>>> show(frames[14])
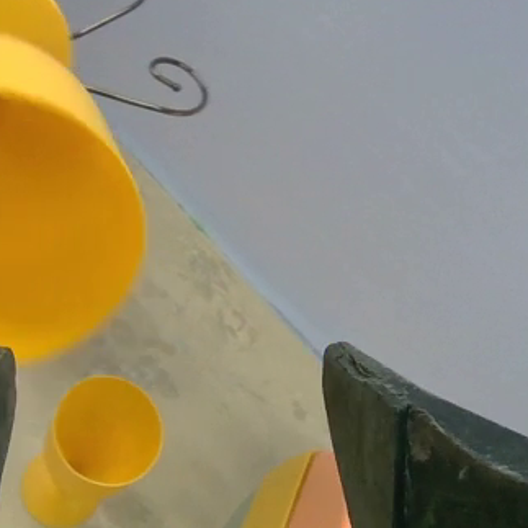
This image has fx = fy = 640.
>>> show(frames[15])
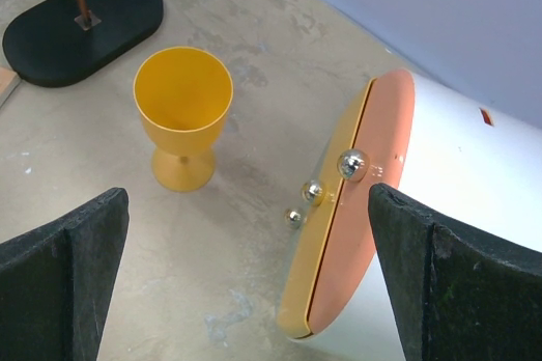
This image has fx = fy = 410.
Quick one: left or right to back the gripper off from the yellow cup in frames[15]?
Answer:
right
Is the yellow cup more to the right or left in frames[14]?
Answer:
left
